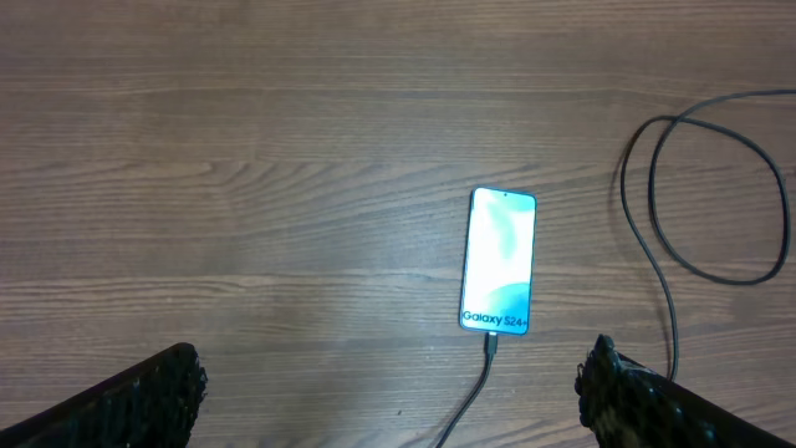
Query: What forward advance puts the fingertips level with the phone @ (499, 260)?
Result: 31.2 cm
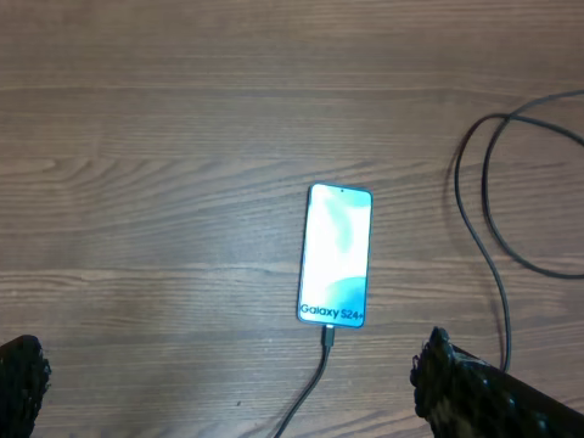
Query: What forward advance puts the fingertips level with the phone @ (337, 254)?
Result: 31.3 cm
